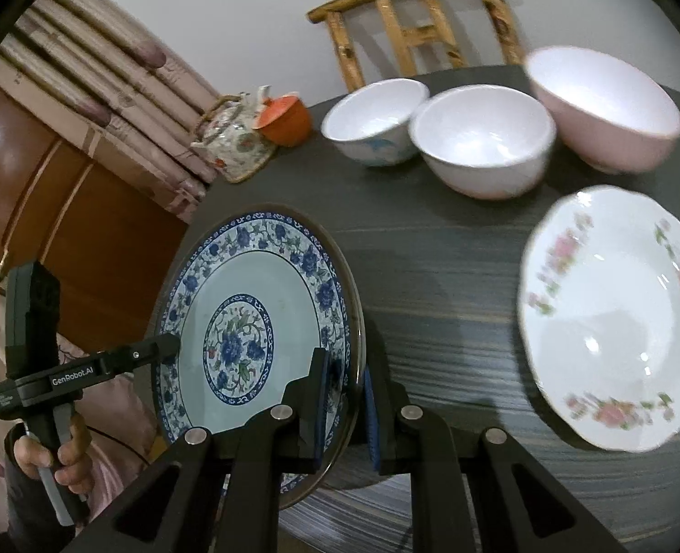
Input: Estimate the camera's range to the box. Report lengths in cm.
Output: not in view
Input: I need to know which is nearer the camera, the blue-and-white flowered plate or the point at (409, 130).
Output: the blue-and-white flowered plate
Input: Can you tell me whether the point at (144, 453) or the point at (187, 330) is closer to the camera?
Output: the point at (187, 330)
